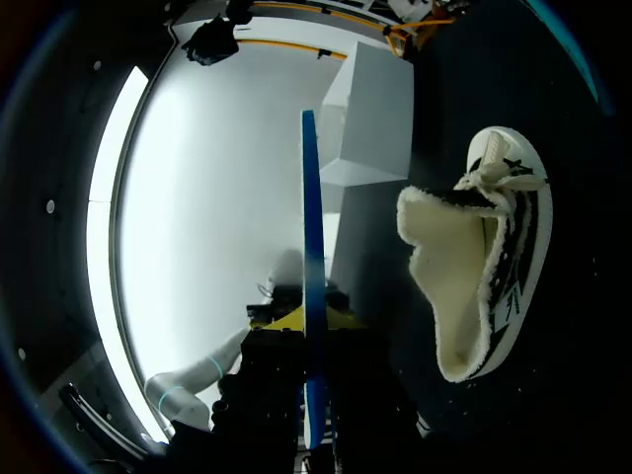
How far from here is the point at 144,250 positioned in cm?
137.1

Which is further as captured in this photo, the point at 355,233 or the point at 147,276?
the point at 147,276

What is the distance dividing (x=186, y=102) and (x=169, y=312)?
1887 mm

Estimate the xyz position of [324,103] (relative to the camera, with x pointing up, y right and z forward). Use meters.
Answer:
(0.463, 0.028, 0.636)

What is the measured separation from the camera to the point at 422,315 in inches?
10.55

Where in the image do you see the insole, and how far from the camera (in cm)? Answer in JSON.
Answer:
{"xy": [310, 197], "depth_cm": 9.5}

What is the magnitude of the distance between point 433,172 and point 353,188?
0.37 metres

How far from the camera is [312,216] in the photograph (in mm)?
92

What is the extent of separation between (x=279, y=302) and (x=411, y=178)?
0.31 m

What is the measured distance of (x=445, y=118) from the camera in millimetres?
249

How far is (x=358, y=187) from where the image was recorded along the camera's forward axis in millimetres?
600

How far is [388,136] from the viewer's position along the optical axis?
339 mm

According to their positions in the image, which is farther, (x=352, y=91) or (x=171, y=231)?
(x=171, y=231)

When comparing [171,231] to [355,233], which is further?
[171,231]

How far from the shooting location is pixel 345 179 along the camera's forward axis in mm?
546

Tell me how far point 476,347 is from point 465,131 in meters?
0.27

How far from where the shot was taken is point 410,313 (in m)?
0.30

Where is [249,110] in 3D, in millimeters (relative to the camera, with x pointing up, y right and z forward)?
(1005, -543, 1417)
